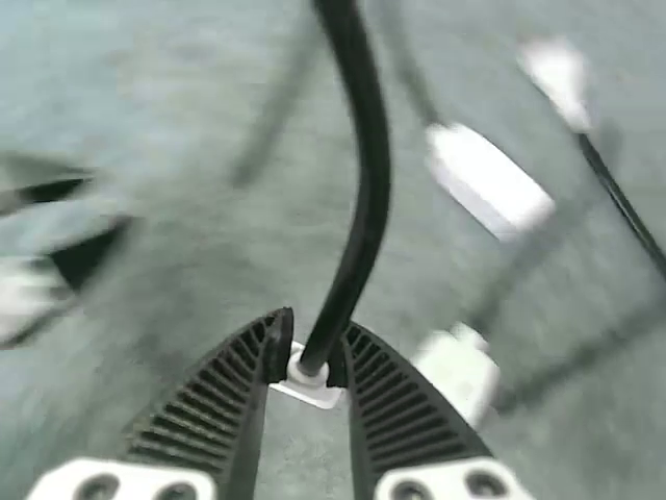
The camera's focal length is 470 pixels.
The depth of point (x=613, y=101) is 24.2 centimeters.
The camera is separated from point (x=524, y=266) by 22.6 centimeters.
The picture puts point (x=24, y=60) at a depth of 25.3 centimeters.
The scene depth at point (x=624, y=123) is 23.9 centimeters.
